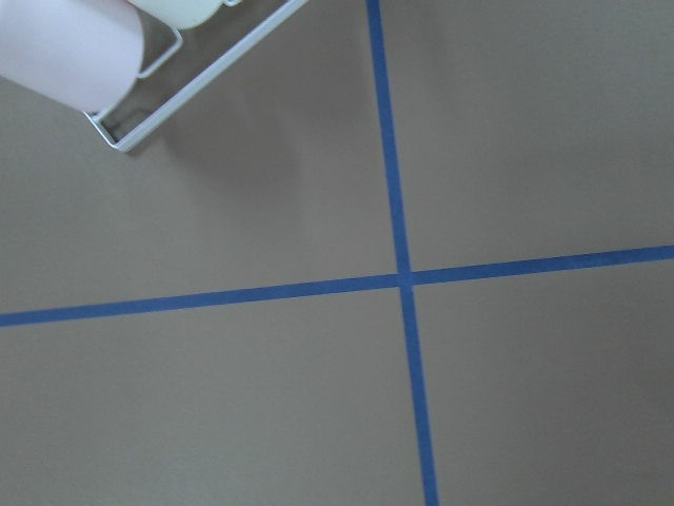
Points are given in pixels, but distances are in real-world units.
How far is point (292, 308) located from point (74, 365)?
0.18m

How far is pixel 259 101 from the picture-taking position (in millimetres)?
374

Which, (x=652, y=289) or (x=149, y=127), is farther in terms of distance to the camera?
(x=149, y=127)

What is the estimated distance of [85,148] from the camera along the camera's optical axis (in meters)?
0.39

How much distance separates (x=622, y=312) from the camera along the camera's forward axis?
0.35m

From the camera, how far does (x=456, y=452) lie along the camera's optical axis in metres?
0.35

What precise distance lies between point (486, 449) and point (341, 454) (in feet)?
0.34

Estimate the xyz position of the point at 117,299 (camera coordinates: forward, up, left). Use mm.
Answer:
(381, -34, 171)

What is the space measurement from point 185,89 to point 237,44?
51 mm

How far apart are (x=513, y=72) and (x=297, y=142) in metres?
0.17

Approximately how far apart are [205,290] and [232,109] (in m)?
0.14

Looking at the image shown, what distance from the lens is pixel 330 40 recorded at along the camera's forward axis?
1.216 feet

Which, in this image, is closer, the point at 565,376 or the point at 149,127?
the point at 565,376

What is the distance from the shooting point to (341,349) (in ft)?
1.20

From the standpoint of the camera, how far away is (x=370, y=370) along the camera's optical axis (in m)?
0.36

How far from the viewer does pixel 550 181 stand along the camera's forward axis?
1.162ft

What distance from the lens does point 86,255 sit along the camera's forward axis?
0.38m

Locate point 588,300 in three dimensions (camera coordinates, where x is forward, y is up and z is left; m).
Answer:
(0.349, -0.032, -0.179)

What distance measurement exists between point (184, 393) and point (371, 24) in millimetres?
313

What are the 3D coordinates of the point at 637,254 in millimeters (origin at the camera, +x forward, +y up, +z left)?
(347, 1, -213)
